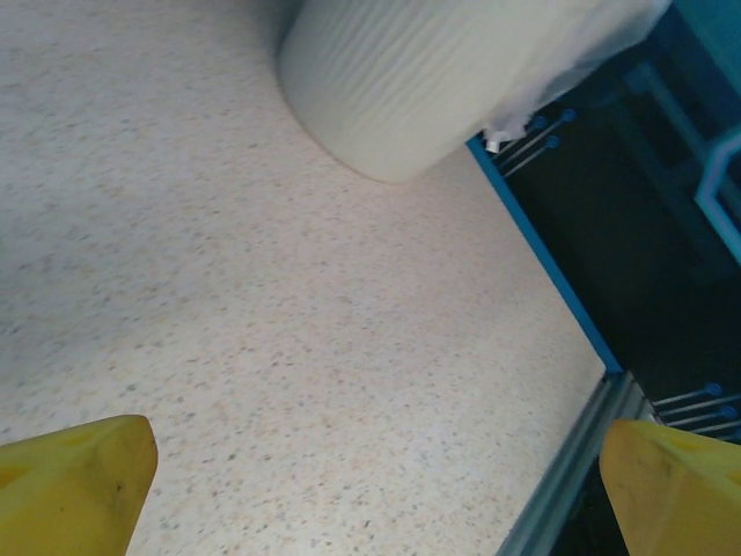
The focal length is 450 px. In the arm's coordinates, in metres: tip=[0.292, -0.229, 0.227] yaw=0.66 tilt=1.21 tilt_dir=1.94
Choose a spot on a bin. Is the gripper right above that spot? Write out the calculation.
Bin: pixel (418, 81)
Going straight down, the gripper lands at: (124, 536)
Gap right in the image ≈ 0.100 m
Gap up in the image ≈ 0.346 m
Image right, in the arm's axes = (cos(yaw), sin(yaw)) = (cos(0.66), sin(0.66)) = (0.790, 0.613)
Image up, in the arm's axes = (-sin(yaw), cos(yaw)) = (-0.613, 0.790)
Move = gap right · image right + gap up · image up = 0.100 · (0.790, 0.613) + 0.346 · (-0.613, 0.790) = (-0.133, 0.335) m
Target = tip + move = (0.292, -0.229) + (-0.133, 0.335) = (0.159, 0.106) m
Length of the move = √((-0.133)² + 0.335²) = 0.360 m
Lined up (within 0.02 m)? 0.360 ≥ 0.02, so no
